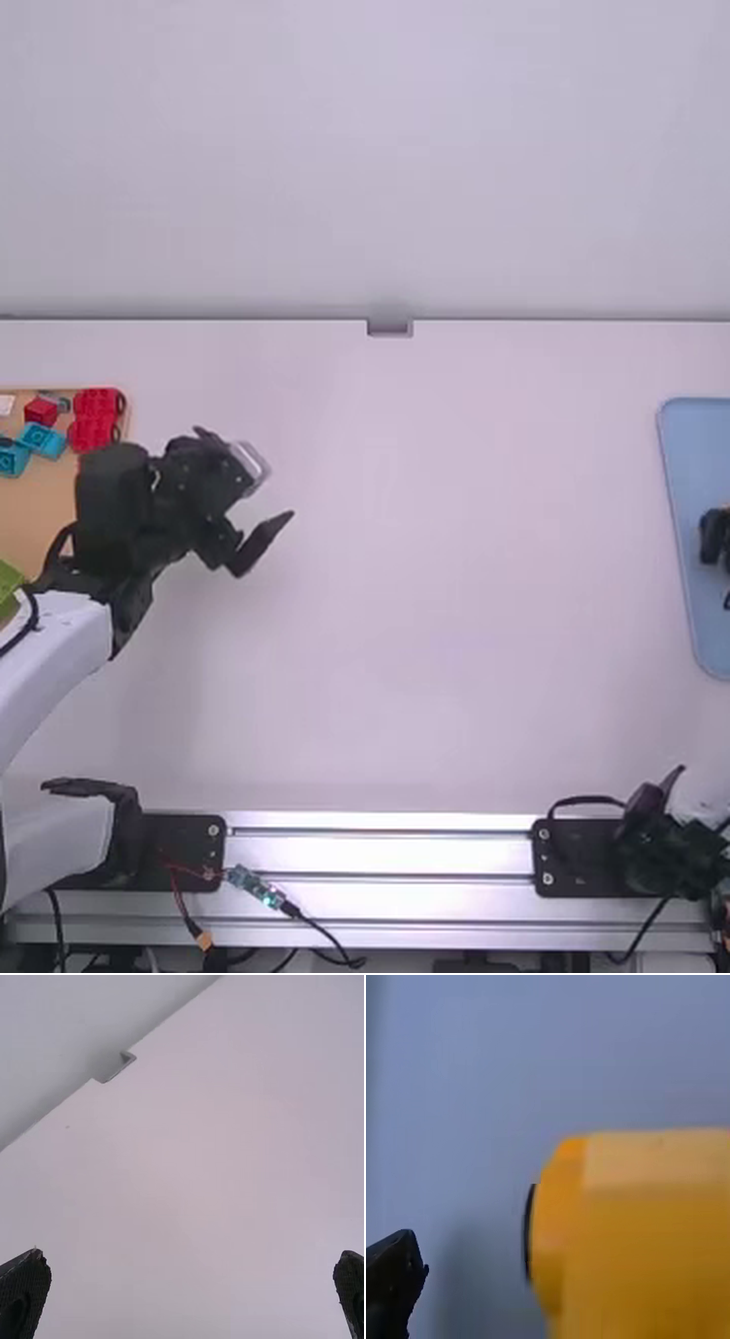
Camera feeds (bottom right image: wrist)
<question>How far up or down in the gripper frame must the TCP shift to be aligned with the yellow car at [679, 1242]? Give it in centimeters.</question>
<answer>Go 2cm up.</answer>
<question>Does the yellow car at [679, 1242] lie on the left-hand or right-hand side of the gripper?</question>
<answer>The answer is right.</answer>
